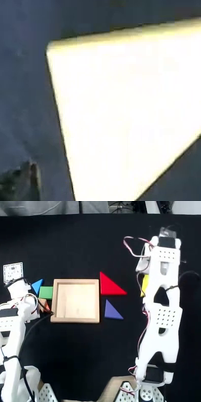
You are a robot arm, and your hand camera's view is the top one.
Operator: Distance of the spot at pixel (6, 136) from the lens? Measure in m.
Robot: Around 0.149 m.
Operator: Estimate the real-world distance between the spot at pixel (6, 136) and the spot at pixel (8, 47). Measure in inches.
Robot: 1.2 in
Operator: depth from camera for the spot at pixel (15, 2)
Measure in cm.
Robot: Roughly 13.0 cm from the viewpoint.
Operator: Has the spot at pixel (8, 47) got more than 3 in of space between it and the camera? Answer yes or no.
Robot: Yes
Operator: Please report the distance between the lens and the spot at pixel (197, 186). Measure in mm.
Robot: The camera is 156 mm from the spot at pixel (197, 186).
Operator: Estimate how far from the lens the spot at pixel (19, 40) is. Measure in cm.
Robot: I'd estimate 13.5 cm.
